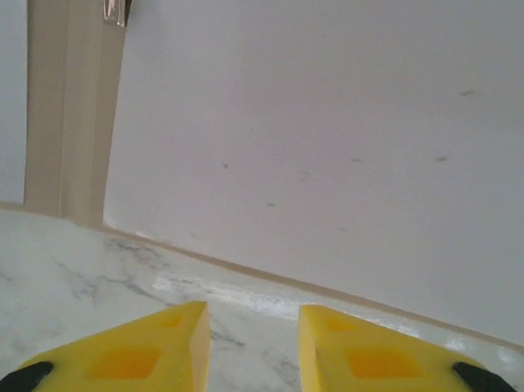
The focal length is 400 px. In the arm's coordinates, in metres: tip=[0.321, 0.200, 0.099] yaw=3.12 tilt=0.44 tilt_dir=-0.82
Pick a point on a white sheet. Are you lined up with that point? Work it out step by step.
White sheet: pixel (353, 104)
Going straight down, the gripper lands at: (317, 229)
Offset right in the picture ≈ 0.015 m
Offset up in the picture ≈ 0.053 m
Picture right, in the arm's axes = (cos(yaw), sin(yaw)) = (cos(3.12), sin(3.12)) = (-1.000, 0.022)
Picture up, in the arm's axes = (-sin(yaw), cos(yaw)) = (-0.022, -1.000)
Move = offset right × picture right + offset up × picture up = 0.015 × (-1.000, 0.022) + 0.053 × (-0.022, -1.000) = (-0.016, -0.053) m
Target = tip + move = (0.321, 0.200) + (-0.016, -0.053) = (0.305, 0.147) m
Distance to move = √((-0.016)² + (-0.053)²) = 0.055 m
Lined up (within 0.02 m)? 0.055 ≥ 0.02, so no
